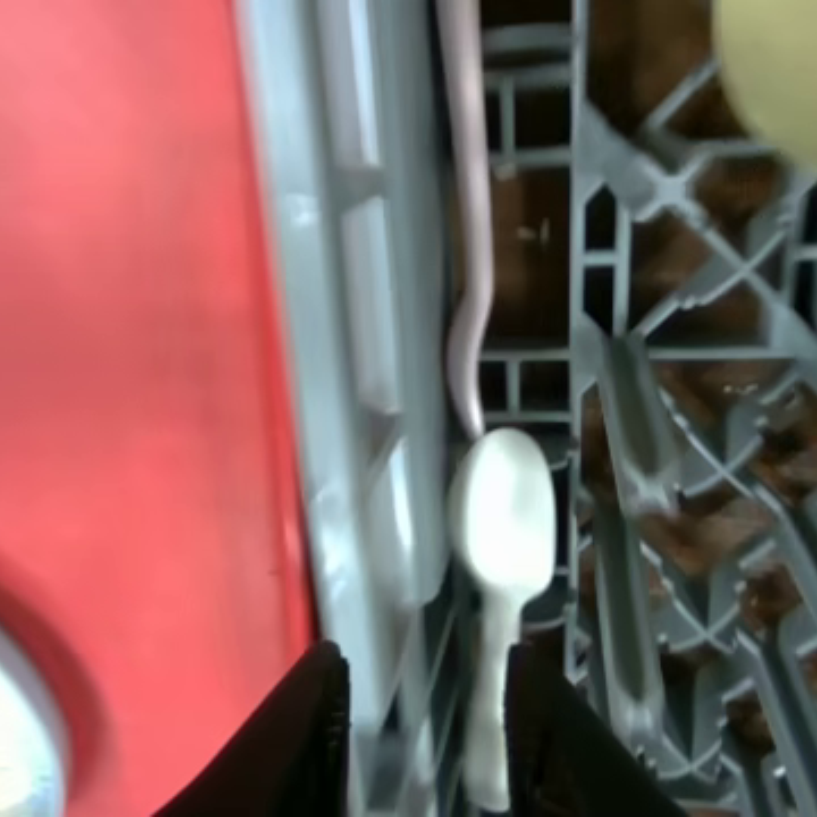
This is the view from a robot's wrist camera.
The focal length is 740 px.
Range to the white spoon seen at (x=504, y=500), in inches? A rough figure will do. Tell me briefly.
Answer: I'd estimate 7 in.
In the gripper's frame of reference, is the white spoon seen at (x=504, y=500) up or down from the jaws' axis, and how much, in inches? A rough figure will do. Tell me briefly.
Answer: Move 1 in down.
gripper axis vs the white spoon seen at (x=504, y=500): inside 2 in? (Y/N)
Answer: Y
